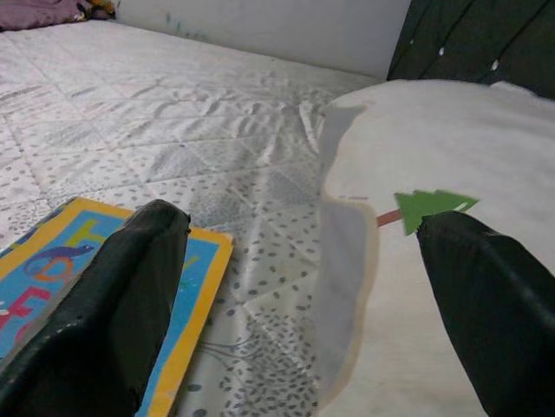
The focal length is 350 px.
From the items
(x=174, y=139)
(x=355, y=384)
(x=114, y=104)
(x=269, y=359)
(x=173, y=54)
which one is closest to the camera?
(x=355, y=384)

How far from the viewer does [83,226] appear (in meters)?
0.326

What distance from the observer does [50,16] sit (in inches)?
42.82

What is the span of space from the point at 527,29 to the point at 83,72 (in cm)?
83.3

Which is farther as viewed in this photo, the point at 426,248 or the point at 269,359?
the point at 269,359

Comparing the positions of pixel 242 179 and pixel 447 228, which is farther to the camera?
pixel 242 179

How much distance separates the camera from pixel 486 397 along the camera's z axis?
0.074m

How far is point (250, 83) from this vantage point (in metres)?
0.933

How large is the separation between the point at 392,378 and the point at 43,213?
0.339 meters

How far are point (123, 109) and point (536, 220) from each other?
611 millimetres

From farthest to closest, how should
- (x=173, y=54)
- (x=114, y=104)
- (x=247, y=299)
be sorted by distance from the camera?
(x=173, y=54) → (x=114, y=104) → (x=247, y=299)

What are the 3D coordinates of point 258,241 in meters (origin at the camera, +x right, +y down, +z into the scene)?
(-0.019, 0.038, 0.375)

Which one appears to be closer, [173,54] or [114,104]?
[114,104]

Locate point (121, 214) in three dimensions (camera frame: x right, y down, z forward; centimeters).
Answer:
(-15.6, 0.9, 35.5)

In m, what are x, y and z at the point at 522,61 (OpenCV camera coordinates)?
(0.399, -0.234, 0.576)

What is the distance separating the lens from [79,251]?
0.985 ft

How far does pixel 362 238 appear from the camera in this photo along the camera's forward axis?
0.241 meters

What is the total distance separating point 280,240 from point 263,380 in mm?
164

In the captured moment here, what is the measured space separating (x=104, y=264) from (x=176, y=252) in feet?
0.086

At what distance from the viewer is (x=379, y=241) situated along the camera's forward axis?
0.738 feet

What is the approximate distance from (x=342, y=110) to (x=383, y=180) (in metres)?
0.227

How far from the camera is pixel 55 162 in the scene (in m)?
0.423

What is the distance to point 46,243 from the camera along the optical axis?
299mm
